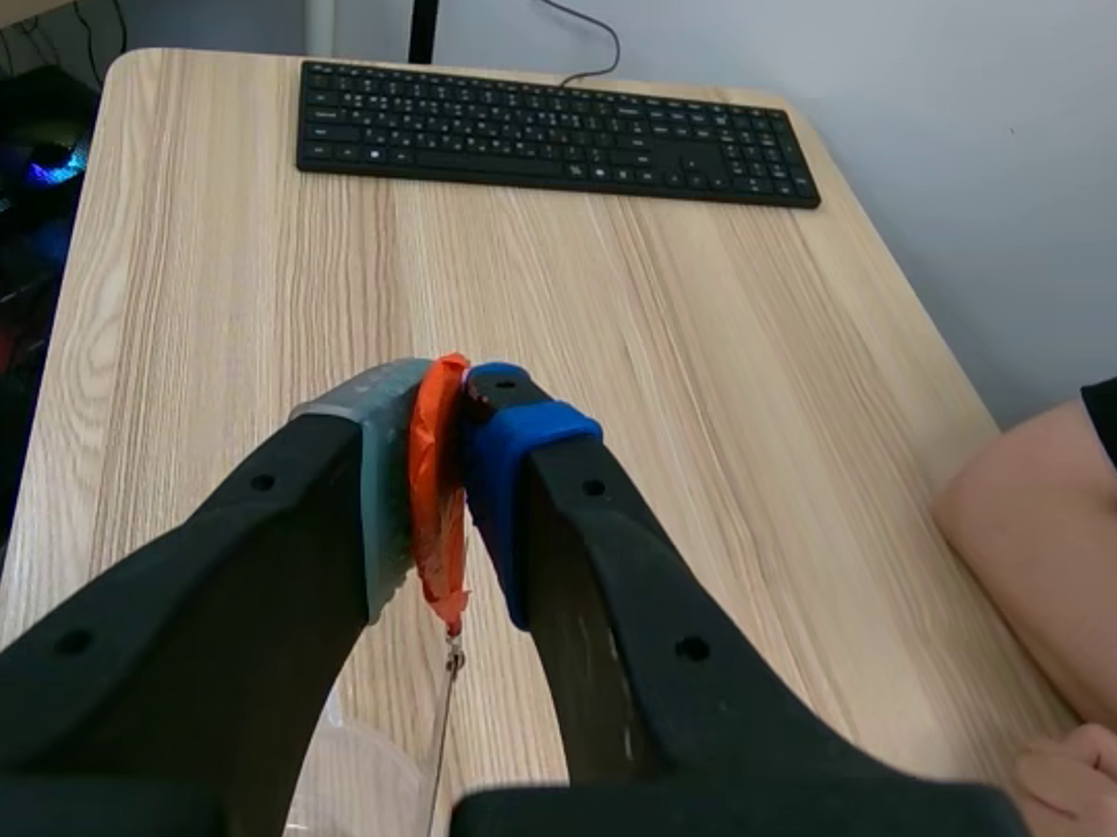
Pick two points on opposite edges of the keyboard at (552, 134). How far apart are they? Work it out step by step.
True size ≈ 40.8 cm
Edge pixels: (298, 116), (803, 153)
Size in pixels = √((803 - 298)² + (153 - 116)²) = 506 px
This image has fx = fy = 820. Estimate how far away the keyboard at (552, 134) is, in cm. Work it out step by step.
Distance from the camera = focal length · true size / size in pixels = 820 · 40.8 / 506 = 66.1 cm
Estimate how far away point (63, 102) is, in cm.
91.8
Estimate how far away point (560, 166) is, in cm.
61.2
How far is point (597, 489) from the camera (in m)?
0.091
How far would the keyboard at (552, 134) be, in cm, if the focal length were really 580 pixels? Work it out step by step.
Distance from the camera = focal length · true size / size in pixels = 580 · 40.8 / 506 = 46.8 cm
